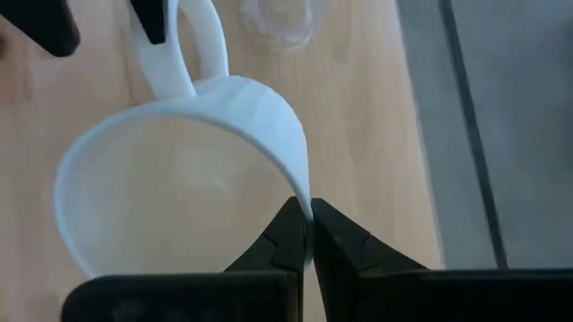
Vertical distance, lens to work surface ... 0.235 metres
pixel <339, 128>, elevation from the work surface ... 0.000 metres
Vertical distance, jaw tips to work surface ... 0.132 metres
